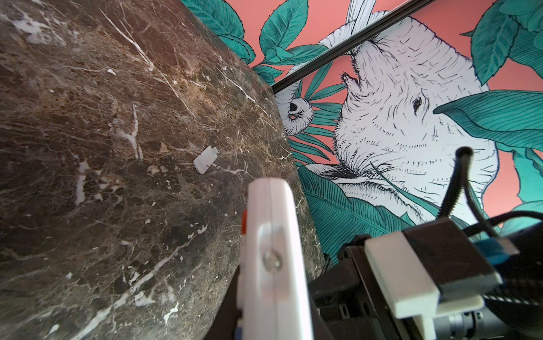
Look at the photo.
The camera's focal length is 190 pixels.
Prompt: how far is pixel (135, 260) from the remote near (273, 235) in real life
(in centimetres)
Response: 19.3 centimetres

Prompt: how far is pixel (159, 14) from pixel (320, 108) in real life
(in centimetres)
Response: 64.5 centimetres

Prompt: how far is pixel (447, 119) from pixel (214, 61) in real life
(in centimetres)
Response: 75.7 centimetres

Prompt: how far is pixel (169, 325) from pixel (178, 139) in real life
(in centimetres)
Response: 26.1 centimetres

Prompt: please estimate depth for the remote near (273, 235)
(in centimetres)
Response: 6.9 centimetres

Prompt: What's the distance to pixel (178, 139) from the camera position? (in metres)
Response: 0.291 metres

